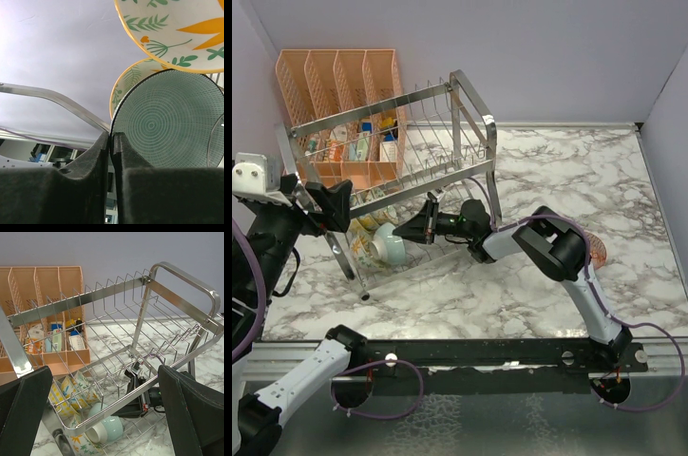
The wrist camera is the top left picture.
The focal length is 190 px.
> How much more must the gripper move forward for its fingers to be level with the teal-ribbed bowl at (172, 123)?
1: 0.8 inches
2: 3.5 inches
3: 1.7 inches
4: 0.4 inches
1: 0.8 inches
> How much more must the gripper move forward for its fingers to be level with the orange-flower bowl at (204, 27)?
1: 1.6 inches
2: 2.3 inches
2: 2.3 inches
> So is the teal-ribbed bowl at (172, 123) left of the fingers, or right of them?
1: right
2: left
1: right
> In order to align with the orange-flower bowl at (204, 27), should the arm translate left or right?
1: left
2: right
2: right
